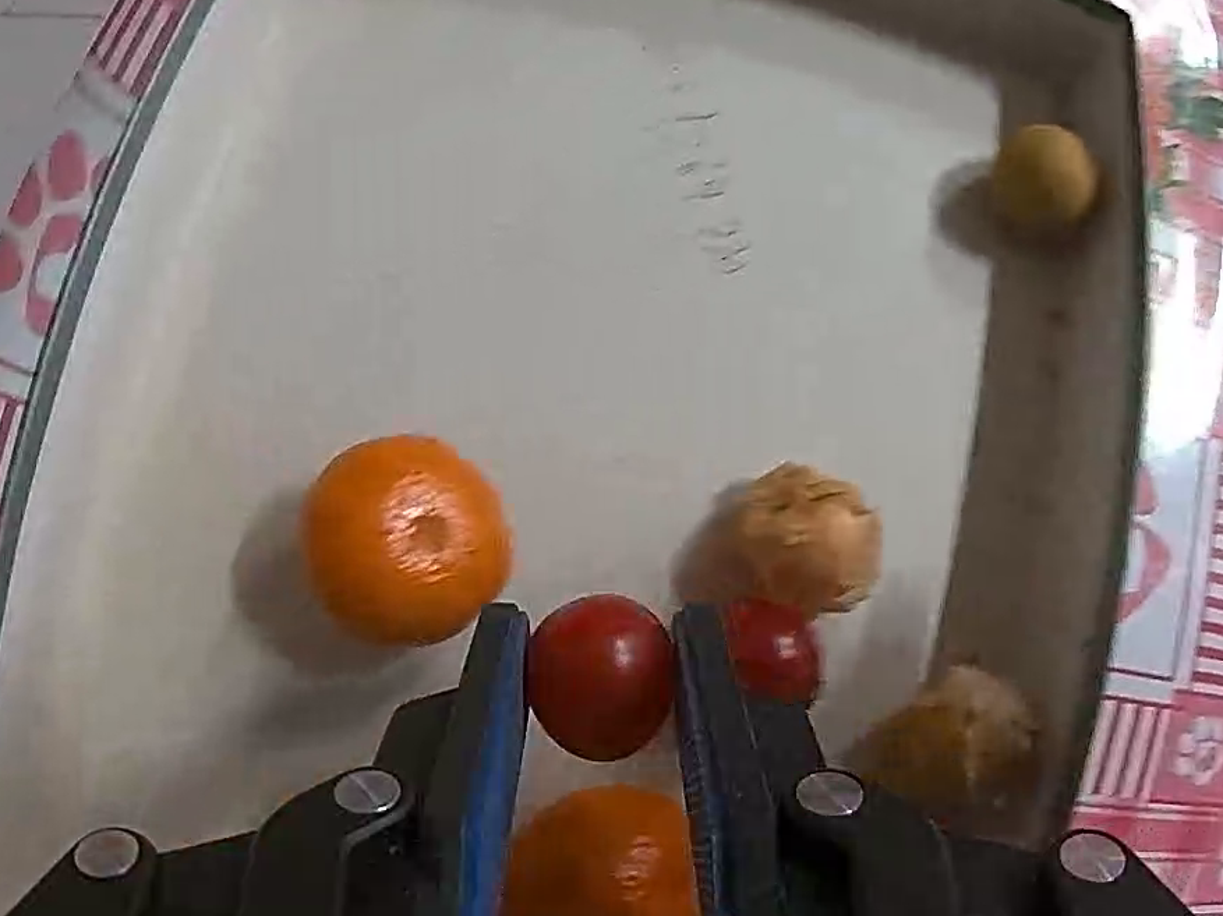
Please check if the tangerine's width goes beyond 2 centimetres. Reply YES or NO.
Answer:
YES.
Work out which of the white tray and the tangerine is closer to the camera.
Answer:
tangerine
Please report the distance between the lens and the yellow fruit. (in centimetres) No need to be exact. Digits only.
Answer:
17
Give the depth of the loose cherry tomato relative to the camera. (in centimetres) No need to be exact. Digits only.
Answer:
15
